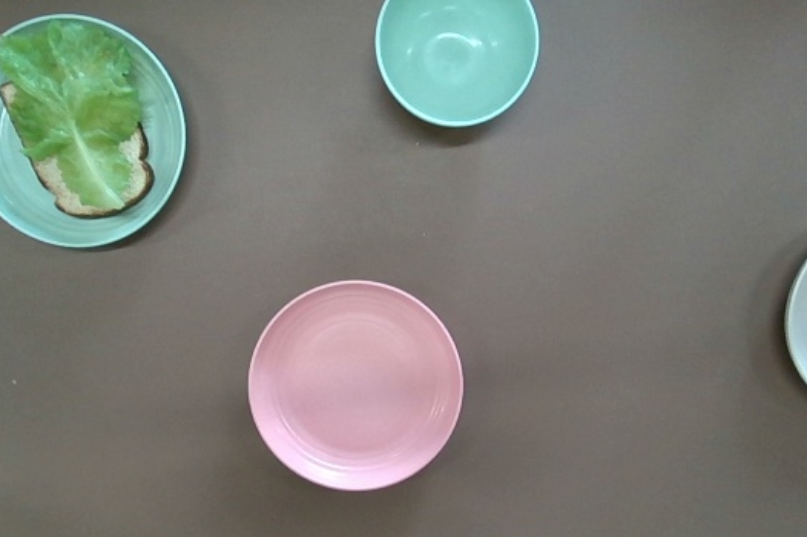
Input: Checking: how far is the mint-green bowl seen at (457, 39) from the pink plate seen at (355, 378)? Report lengths in inches. No need to be exact. Say it as you would aloud.
Output: thirteen inches
Input: How wide must the gripper open to fit around the pink plate seen at (355, 378)? Report lengths in inches. No need to be exact. Say it as you would aloud.
Output: eight inches
Input: what depth is the mint-green bowl seen at (457, 39) at
Report lengths in inches. No need to be exact. Say it as you would aloud.
Output: twenty-one inches
